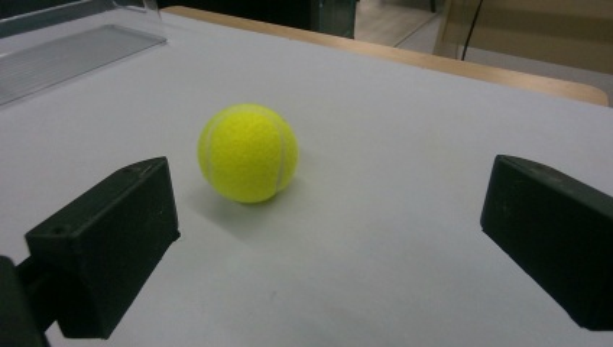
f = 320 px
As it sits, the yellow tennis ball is 6.4 cm tall.
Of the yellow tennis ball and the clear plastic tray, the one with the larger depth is the clear plastic tray.
